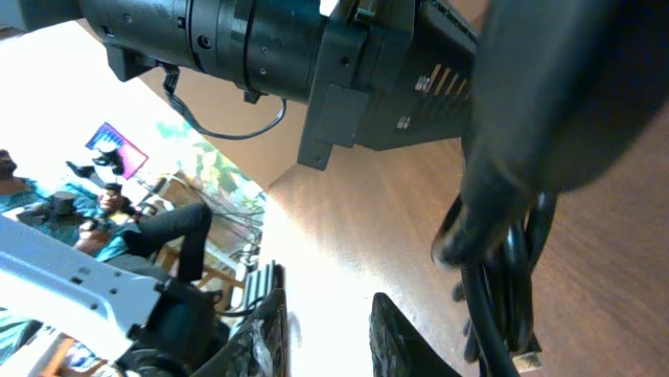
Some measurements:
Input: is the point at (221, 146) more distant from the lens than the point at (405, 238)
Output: yes
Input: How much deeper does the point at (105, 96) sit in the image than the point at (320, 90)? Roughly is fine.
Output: by 206 cm
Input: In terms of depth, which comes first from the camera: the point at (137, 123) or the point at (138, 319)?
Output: The point at (138, 319) is closer.
